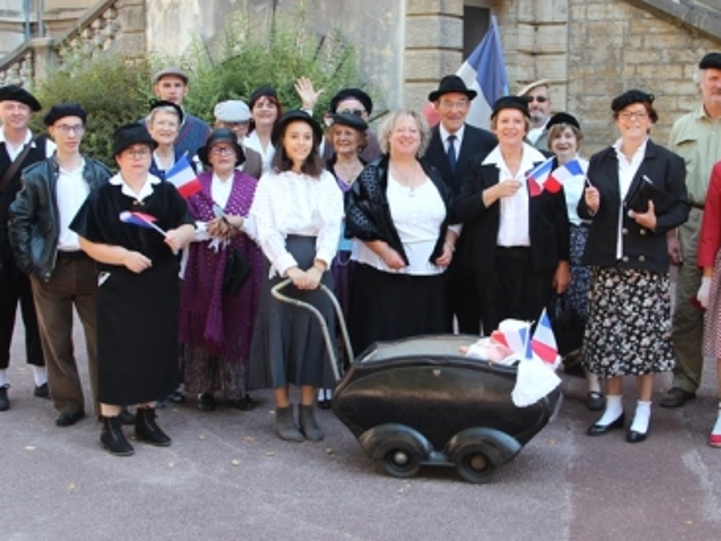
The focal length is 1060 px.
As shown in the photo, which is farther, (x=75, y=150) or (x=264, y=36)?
(x=264, y=36)

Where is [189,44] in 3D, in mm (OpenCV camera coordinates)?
(-2227, -2950, 13951)

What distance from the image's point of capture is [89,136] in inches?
507

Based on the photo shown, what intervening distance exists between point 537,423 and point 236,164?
2.66 m

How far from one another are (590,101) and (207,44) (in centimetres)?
496

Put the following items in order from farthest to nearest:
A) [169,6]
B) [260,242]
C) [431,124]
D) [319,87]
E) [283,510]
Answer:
[169,6] > [319,87] > [431,124] > [260,242] > [283,510]

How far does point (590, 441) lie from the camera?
242 inches

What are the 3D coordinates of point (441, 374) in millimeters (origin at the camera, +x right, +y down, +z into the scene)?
(414, 534, 5445)

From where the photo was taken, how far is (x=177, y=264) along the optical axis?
6.13m

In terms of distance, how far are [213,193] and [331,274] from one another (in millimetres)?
956

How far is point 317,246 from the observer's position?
617 cm

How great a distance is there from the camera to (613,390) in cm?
628

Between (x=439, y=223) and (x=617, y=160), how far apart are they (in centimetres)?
110

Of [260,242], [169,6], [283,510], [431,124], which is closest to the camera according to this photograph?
[283,510]

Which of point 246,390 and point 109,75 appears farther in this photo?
point 109,75

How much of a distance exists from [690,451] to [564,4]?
24.5ft

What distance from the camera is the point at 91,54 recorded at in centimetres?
1556

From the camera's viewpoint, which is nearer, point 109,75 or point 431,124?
point 431,124

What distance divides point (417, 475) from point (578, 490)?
0.84 m

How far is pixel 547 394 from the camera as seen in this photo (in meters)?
5.30

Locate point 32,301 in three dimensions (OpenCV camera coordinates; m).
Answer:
(-2.20, 0.21, 7.25)

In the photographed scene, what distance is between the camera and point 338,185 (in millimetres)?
6573

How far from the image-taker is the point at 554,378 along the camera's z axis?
526 cm
